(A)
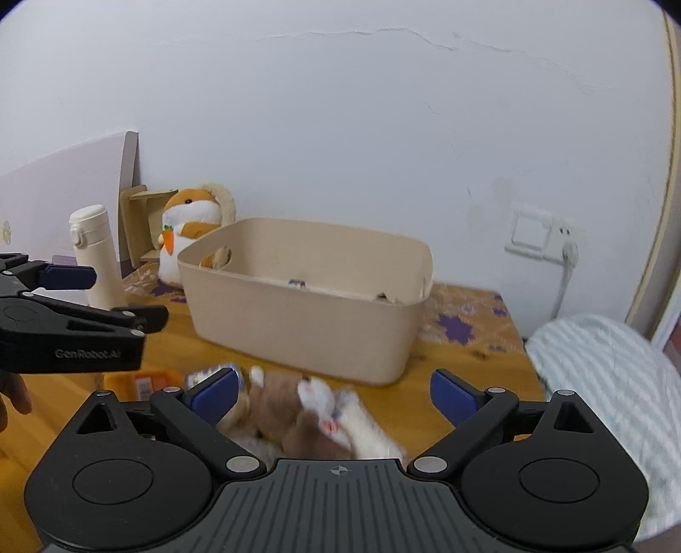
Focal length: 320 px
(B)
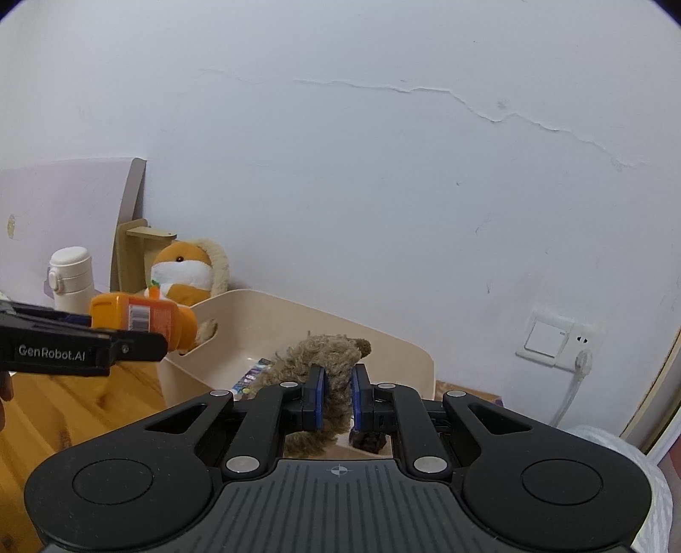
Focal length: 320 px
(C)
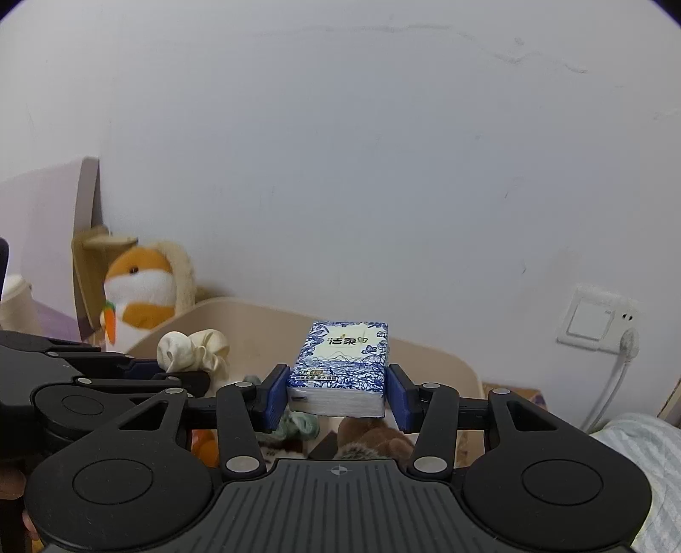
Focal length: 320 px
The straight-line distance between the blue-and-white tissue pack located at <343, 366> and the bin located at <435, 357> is 18.1 centimeters.
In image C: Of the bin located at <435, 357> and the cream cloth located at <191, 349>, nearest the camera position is the cream cloth.
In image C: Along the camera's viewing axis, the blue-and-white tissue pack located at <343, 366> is 13.7 centimeters out.
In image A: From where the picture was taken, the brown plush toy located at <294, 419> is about 24.0 centimeters away.
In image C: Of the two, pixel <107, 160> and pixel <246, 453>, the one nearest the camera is pixel <246, 453>.
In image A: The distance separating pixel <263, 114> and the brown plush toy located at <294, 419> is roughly 51.8 centimeters.
